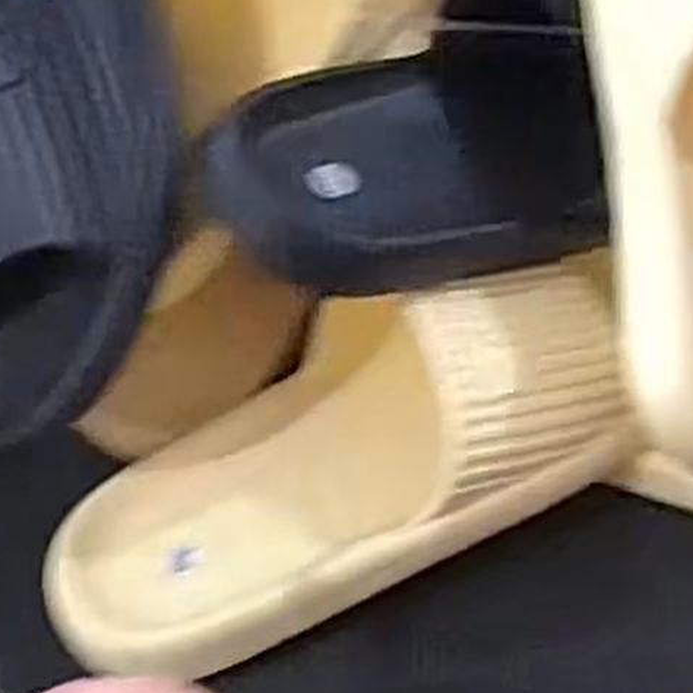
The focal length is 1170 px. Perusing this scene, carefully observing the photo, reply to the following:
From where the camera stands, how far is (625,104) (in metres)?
0.41

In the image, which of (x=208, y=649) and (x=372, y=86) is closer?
(x=208, y=649)

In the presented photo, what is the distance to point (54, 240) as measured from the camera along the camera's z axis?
14.91 inches

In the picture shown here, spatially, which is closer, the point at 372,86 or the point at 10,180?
the point at 10,180

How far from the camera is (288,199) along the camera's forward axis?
39.3 centimetres

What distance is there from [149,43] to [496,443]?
7.22 inches

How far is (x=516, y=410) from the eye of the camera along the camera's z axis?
40.1 centimetres

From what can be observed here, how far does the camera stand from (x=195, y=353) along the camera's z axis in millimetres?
479

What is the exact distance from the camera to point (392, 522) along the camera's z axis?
15.55 inches

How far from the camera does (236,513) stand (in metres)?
0.41

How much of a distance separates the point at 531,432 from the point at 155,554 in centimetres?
13.7

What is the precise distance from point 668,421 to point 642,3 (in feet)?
0.50

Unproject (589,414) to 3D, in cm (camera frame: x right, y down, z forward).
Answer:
(8.8, 2.4, 41.5)

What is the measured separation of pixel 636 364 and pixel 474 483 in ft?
0.23

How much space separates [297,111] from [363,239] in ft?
0.16

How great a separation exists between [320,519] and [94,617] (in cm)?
8.2

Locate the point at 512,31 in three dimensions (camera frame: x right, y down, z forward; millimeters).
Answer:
(64, -121, 453)

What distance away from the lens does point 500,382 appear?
15.75 inches

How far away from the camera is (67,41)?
394mm

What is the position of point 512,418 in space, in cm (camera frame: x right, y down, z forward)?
(5.8, 2.5, 40.2)
